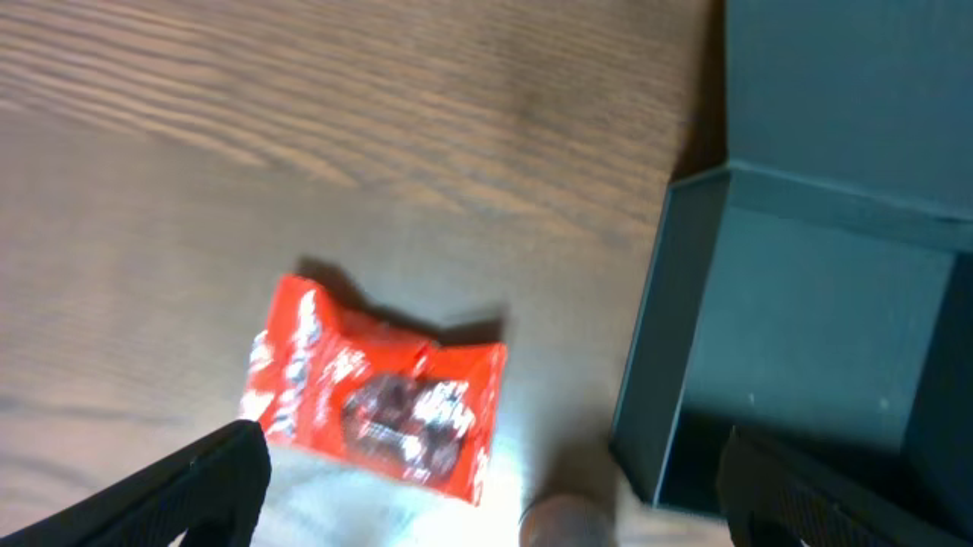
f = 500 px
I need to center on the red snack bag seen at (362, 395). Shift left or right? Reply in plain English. Relative to my fingers, the red snack bag seen at (362, 395) is on my left.
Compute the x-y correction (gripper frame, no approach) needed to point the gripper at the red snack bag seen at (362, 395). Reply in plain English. The in-plane displacement from the gripper axis to the red snack bag seen at (362, 395) amounts to 7.6 cm to the left and 12.4 cm down.
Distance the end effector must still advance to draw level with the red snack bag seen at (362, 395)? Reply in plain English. To be level with the red snack bag seen at (362, 395), the gripper must still advance 16.2 cm.
